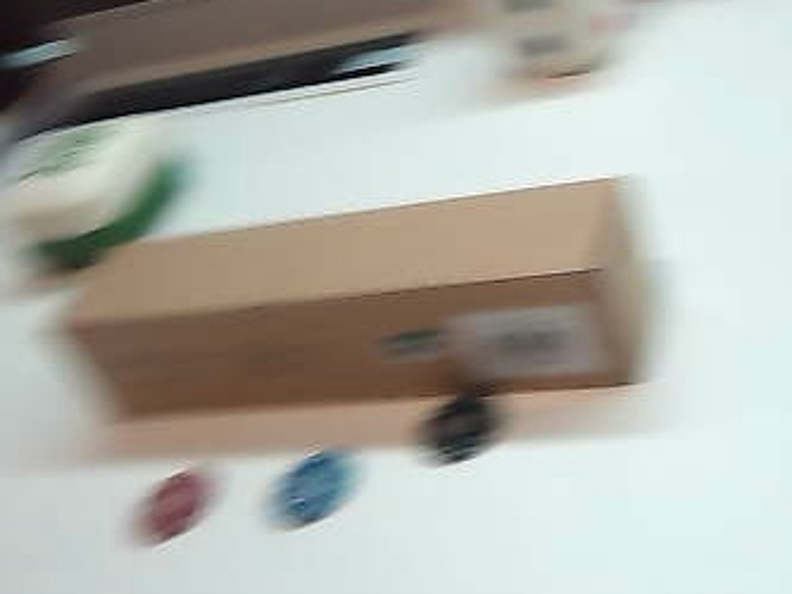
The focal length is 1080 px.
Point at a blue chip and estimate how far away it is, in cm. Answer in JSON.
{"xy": [317, 490], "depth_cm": 48.3}
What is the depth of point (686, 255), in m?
0.525
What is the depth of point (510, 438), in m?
0.469
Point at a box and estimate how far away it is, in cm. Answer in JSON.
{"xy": [360, 293], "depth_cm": 47.3}
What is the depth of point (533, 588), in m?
0.406
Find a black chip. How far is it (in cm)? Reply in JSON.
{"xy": [460, 428], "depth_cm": 48.3}
